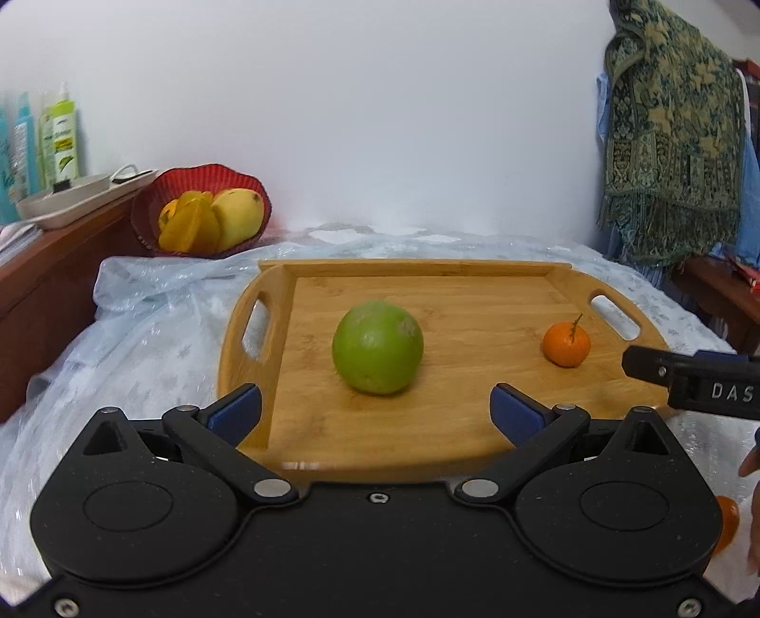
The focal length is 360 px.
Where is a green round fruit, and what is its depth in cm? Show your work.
Pixel: (378, 344)
Edge pixels: (360, 390), (393, 305)
Size in the image = √((393 - 360)² + (390 - 305)²) = 91 px
Real size ≈ 5.7 cm
Distance = focal length × real size / size in the image = 360 × 5.7 / 91 = 22.5 cm
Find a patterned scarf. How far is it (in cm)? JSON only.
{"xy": [650, 177], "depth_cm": 52.4}
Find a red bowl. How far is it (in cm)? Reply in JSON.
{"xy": [212, 177], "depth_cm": 53.0}
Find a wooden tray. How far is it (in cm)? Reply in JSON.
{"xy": [484, 316], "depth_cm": 32.6}
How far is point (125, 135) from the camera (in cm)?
51.0
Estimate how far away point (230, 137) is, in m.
0.560
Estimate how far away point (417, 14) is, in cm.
48.6
